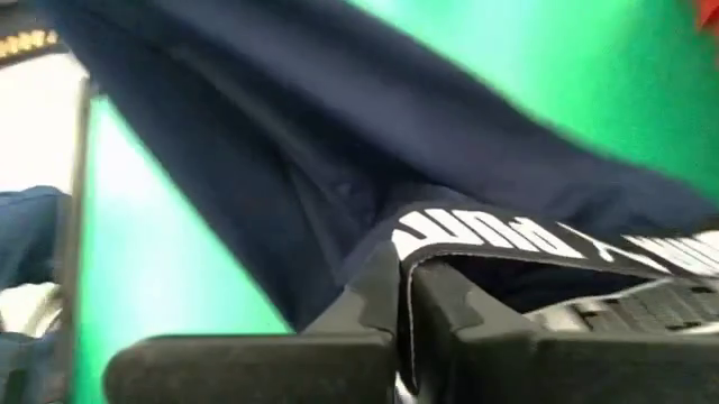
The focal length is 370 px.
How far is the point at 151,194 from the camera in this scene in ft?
1.02

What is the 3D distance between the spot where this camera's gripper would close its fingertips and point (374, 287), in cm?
3.6

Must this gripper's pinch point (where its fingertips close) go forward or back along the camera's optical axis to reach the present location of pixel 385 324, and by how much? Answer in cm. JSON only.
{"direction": "back", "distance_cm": 4.8}

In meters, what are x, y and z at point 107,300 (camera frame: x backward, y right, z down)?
(-0.290, -0.202, 0.078)

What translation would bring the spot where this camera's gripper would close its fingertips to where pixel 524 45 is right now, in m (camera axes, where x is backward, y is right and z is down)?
(-0.173, 0.119, -0.142)

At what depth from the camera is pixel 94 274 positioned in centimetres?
29.9

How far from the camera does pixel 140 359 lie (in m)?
0.03

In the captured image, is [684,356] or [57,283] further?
[57,283]

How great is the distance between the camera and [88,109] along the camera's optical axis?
352 millimetres

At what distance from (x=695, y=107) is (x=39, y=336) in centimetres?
51.2

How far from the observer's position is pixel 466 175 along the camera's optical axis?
7.29 inches

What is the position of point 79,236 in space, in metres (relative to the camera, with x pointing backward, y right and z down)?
(-0.312, -0.242, 0.029)

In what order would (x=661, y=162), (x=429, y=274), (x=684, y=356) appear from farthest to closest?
(x=661, y=162) → (x=429, y=274) → (x=684, y=356)

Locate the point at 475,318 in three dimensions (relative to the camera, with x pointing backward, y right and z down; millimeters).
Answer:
(-62, 20, 20)

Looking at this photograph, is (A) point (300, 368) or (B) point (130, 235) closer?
(A) point (300, 368)

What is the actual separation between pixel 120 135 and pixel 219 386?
1.224 feet

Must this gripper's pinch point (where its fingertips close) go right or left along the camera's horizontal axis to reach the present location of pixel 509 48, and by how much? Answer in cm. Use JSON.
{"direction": "right", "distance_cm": 10.8}

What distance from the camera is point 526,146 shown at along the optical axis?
19.2 cm

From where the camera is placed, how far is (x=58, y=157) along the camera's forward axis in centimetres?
34.1

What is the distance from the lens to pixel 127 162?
32.5cm

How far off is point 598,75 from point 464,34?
0.10 m

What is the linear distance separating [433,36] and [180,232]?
0.862 ft

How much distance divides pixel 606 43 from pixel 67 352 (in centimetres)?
47.7

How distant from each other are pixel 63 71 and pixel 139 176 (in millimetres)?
166

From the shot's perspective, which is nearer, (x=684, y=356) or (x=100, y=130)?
(x=684, y=356)

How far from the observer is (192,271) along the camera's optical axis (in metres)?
0.28

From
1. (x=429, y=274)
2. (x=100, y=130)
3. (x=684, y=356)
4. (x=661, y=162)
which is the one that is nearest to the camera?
(x=684, y=356)
